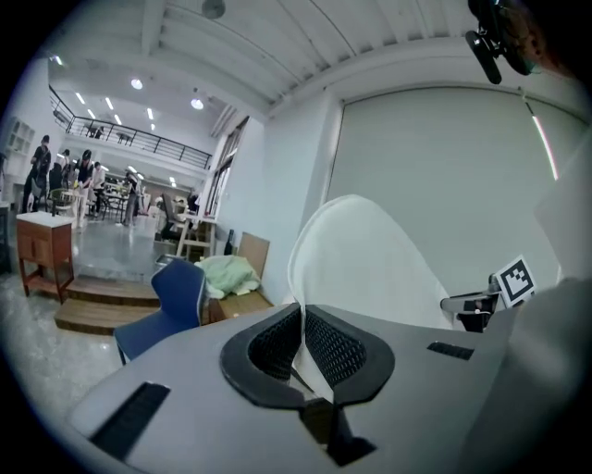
Query: Give me the range from the camera to the spot at (259,192).
Result: About 1.54 meters
Query: How far is the spot at (305,219) from me, looking through this camera?
Result: About 1.05 meters
Query: The spot at (260,157) is how far from the camera?
Result: About 1.70 meters
Query: Which sits in front relative to the camera, the spot at (274,193) or the spot at (278,254)?
Result: The spot at (278,254)
Query: Depth comparison between the spot at (272,287) and the spot at (257,192): which is farther?
Result: The spot at (257,192)
Query: how far apart the spot at (278,254) and the spot at (257,192)
Result: About 0.86 meters
Query: Estimate how far the spot at (274,193) lies from the spot at (272,287) in the physical scene.
Result: About 0.86 meters
